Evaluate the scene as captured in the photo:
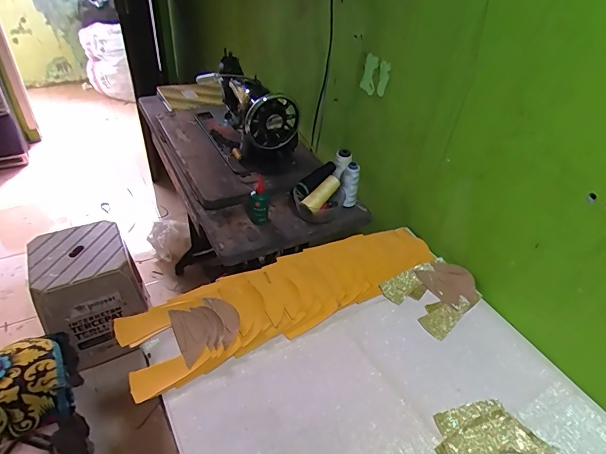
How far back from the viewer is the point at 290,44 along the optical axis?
125.7cm

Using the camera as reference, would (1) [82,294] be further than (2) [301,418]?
Yes

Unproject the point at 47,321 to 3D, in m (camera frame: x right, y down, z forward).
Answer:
(-0.807, 0.299, 1.259)

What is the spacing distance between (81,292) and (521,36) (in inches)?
51.17

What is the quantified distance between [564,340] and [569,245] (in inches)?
6.74

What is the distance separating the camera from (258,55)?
1.253 meters

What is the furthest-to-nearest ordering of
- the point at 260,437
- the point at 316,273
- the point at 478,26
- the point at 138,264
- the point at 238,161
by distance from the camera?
the point at 138,264, the point at 238,161, the point at 316,273, the point at 478,26, the point at 260,437

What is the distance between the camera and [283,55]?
128.5 cm

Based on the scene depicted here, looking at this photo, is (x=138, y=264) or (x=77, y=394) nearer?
(x=77, y=394)

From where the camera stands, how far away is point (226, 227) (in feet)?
3.007

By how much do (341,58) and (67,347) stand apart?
1.168 m

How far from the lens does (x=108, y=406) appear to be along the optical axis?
131.0 centimetres

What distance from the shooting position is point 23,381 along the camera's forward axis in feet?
3.272

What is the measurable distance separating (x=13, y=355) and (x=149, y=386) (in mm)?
687

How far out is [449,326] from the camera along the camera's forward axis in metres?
0.746

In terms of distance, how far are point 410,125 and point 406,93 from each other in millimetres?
71

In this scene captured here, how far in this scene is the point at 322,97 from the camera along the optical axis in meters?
1.113

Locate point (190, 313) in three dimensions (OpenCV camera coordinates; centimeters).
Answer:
(-19.8, 15.2, 70.2)

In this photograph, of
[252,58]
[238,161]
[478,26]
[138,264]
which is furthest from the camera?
[138,264]

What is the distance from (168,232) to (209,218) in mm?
913

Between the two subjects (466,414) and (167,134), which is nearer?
(466,414)

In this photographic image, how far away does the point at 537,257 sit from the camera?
0.676m

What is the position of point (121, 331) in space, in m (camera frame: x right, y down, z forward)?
(-0.299, 0.172, 0.657)
